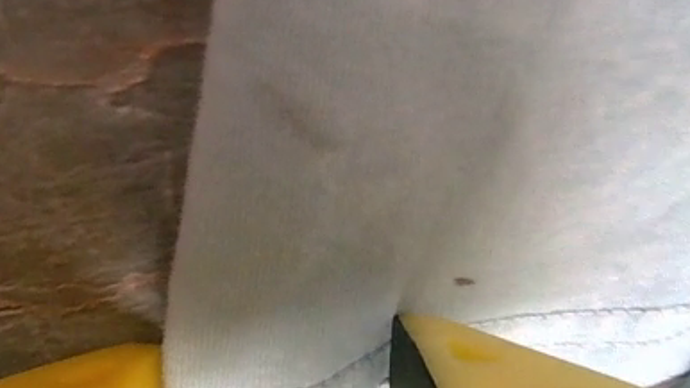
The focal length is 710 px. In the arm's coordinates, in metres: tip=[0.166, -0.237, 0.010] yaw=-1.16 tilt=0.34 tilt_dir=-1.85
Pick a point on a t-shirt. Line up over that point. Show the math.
T-shirt: at (508, 18)
Where the gripper would land: (275, 353)
Gap right in the image ~ 0.025 m
Gap up in the image ~ 0.048 m
Image right, in the arm's axes = (cos(yaw), sin(yaw)) = (cos(-1.16), sin(-1.16)) = (0.399, -0.917)
Image up, in the arm's axes = (-sin(yaw), cos(yaw)) = (0.917, 0.399)
Move = gap right * image right + gap up * image up = 0.025 * (0.399, -0.917) + 0.048 * (0.917, 0.399) = (0.054, -0.004) m
Target = tip + move = (0.166, -0.237) + (0.054, -0.004) = (0.220, -0.241) m
Distance to move = sqrt(0.054**2 + (-0.004)**2) = 0.054 m
Lined up to begin with (within 0.02 m)? 0.054 >= 0.02, so no
